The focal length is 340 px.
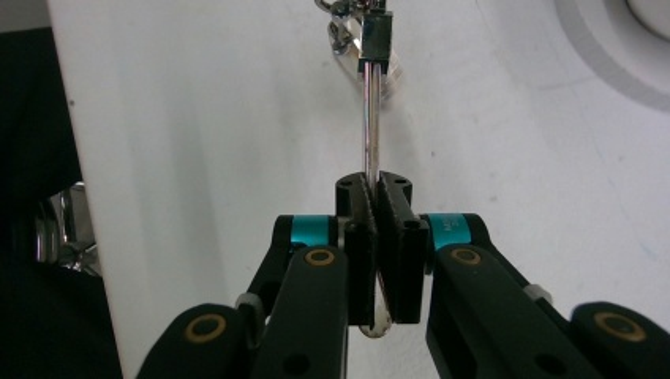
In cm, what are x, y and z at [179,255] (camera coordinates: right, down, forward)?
(-8.7, 3.7, 19.1)

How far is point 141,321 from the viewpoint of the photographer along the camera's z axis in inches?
7.26

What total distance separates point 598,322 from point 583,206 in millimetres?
200

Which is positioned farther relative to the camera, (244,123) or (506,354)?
(244,123)

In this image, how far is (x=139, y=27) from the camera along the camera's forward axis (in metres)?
0.212

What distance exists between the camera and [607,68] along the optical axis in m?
0.214

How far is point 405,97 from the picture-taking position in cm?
21.2

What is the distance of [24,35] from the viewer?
13.06 inches

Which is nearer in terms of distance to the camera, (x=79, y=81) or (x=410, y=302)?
(x=410, y=302)

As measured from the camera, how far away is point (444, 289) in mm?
57

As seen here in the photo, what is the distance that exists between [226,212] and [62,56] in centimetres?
14.1

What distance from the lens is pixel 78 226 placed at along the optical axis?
0.675 metres

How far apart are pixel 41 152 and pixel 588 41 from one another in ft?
1.548

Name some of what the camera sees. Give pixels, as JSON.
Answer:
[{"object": "thin ring", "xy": [368, 119]}]

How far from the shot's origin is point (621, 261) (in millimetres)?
202

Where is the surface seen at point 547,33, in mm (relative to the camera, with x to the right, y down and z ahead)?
(140, -102, 224)

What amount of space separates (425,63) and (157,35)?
168 millimetres
